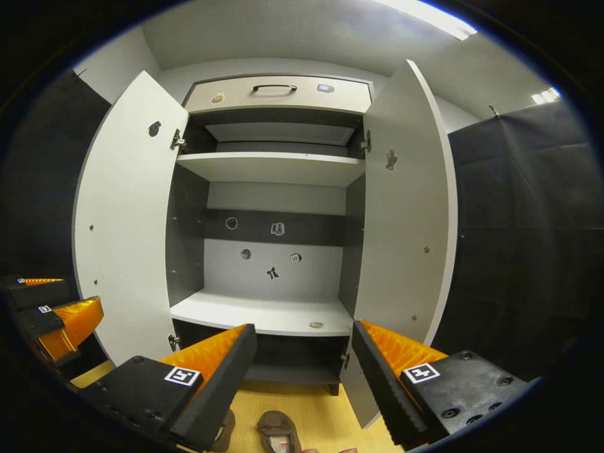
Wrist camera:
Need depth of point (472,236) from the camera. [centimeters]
Estimated at 81.2 cm.
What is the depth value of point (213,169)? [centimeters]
Roughly 54.2 cm.
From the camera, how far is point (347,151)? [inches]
It's roughly 26.5 in from the lens.
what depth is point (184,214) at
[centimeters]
I'd say 53.1 cm.
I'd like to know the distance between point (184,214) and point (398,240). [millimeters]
~545 mm
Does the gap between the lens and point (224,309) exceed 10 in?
yes
